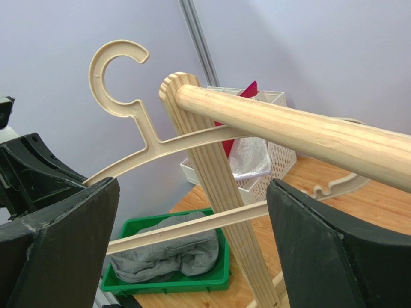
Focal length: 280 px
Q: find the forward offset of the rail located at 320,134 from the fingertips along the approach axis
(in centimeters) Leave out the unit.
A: 3.2
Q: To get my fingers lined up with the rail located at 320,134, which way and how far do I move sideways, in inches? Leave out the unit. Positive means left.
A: -3.1
